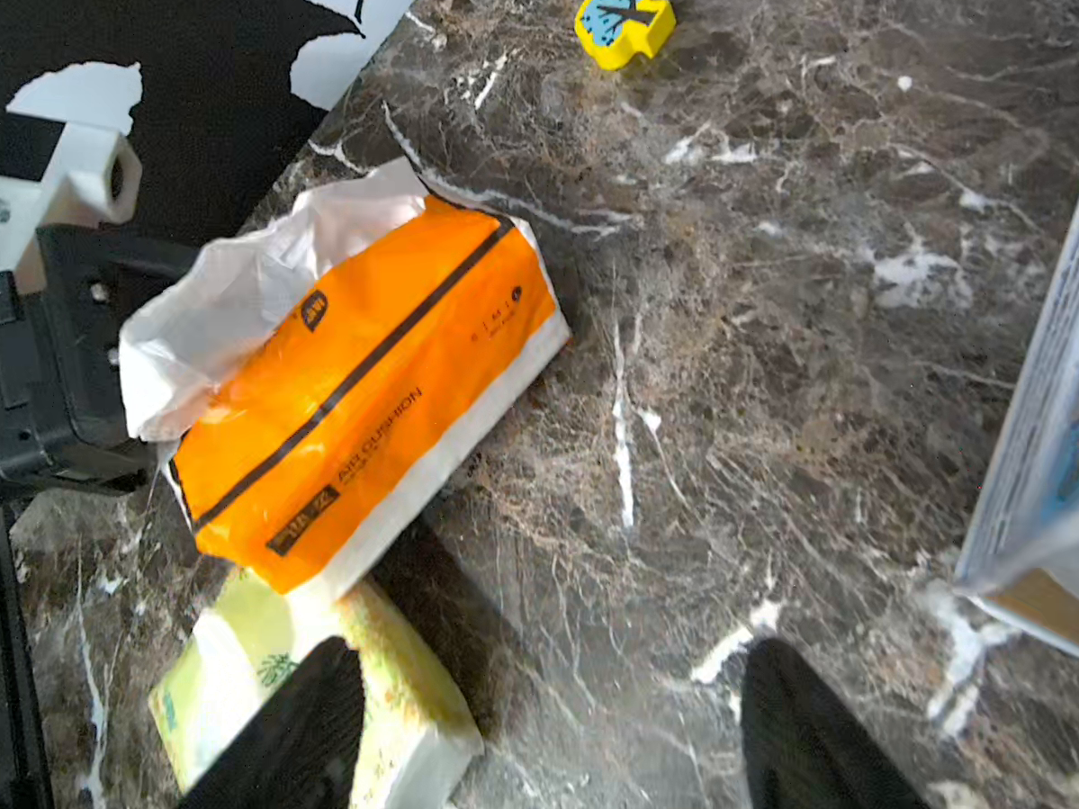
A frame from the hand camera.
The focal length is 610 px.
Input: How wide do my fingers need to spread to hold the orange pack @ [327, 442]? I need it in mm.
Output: 86 mm
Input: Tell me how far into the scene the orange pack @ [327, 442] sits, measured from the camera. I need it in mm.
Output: 206 mm
